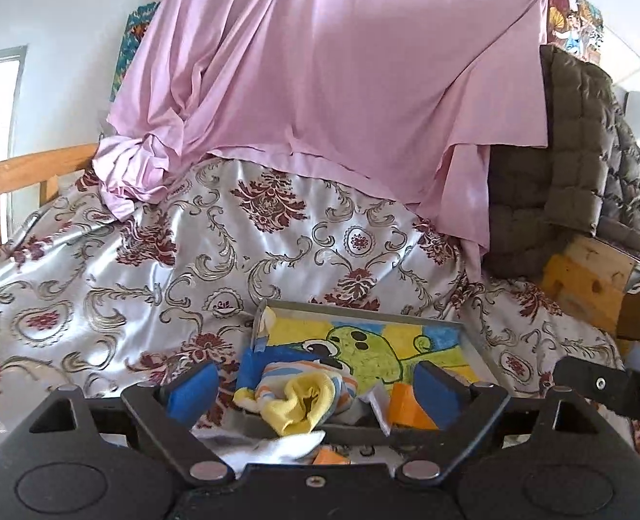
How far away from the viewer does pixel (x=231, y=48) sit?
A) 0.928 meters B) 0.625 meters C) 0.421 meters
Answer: A) 0.928 meters
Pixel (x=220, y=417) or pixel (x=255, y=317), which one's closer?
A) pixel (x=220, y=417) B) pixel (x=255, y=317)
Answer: A) pixel (x=220, y=417)
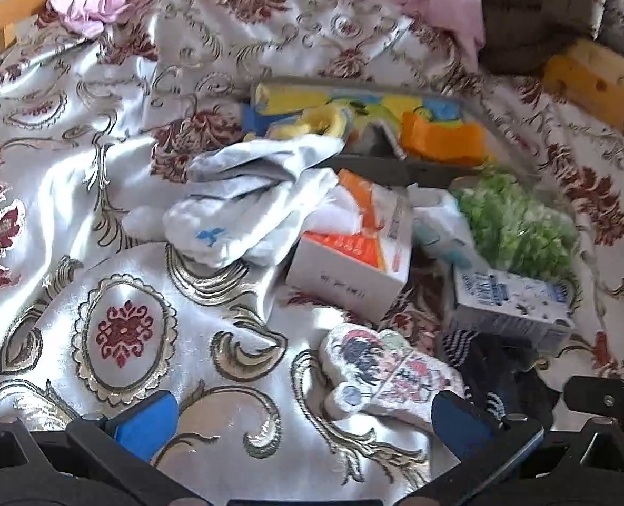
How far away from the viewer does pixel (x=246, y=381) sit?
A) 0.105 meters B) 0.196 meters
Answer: B) 0.196 meters
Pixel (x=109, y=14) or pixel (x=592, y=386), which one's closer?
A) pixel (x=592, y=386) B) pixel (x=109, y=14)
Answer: A) pixel (x=592, y=386)
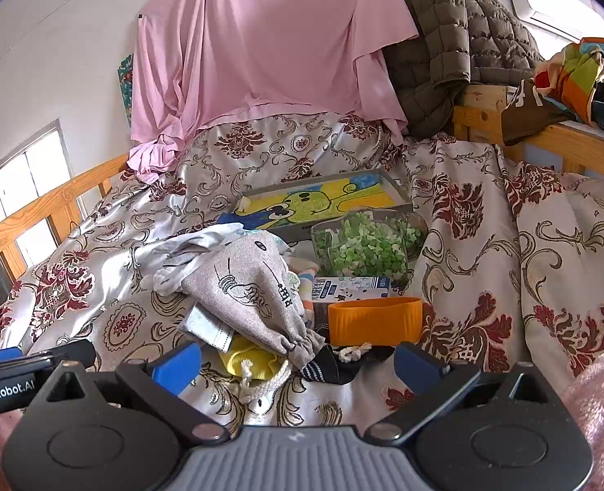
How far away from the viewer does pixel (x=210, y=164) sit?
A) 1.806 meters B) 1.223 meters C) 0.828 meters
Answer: C) 0.828 meters
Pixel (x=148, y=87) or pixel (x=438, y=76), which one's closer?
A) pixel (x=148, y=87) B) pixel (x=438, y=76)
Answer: B) pixel (x=438, y=76)
